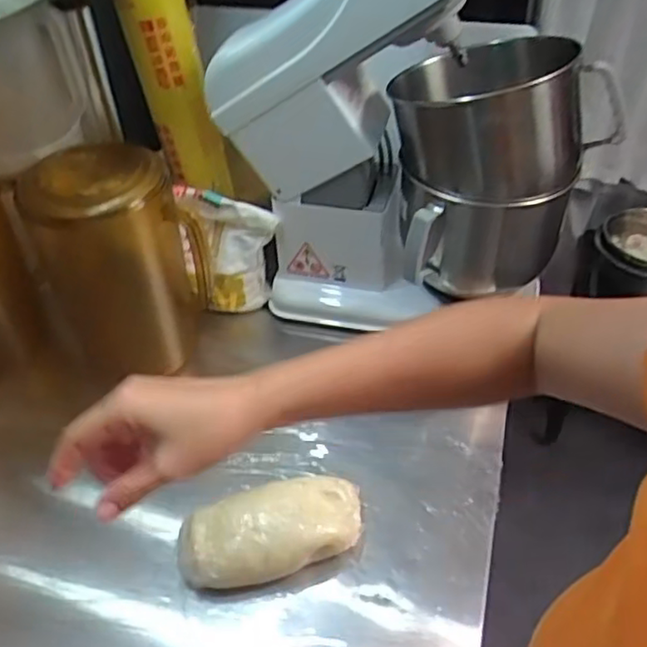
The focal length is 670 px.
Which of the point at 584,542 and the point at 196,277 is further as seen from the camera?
the point at 584,542

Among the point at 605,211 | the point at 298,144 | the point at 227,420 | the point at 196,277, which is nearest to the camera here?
the point at 227,420

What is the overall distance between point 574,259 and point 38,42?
63.51 inches

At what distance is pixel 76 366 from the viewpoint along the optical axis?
41.57 inches

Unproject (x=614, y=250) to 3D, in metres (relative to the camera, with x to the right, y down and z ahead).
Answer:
(0.768, -0.192, 1.753)

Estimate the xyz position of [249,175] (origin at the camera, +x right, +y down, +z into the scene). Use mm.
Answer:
(-119, -236, 1064)

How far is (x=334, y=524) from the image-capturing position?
0.73 m

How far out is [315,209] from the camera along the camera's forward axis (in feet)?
3.06

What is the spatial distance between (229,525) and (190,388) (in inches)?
13.46

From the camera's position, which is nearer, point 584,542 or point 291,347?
point 291,347

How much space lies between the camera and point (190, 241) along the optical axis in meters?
0.96

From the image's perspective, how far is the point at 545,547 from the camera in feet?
4.96

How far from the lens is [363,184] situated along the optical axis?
0.90m

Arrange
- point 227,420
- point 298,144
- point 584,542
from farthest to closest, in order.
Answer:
point 584,542 > point 298,144 > point 227,420

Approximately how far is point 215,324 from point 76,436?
648 mm

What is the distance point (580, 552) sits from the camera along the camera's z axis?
1.50m

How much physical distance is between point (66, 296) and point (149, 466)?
2.211 ft

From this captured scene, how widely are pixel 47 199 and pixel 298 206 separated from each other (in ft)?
1.08

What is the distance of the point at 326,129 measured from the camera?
847 mm

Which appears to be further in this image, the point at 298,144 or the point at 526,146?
the point at 298,144

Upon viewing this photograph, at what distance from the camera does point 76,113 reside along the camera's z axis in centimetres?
96.1

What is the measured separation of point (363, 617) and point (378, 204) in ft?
1.70

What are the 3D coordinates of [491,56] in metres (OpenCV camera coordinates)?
(0.231, -0.365, 0.913)
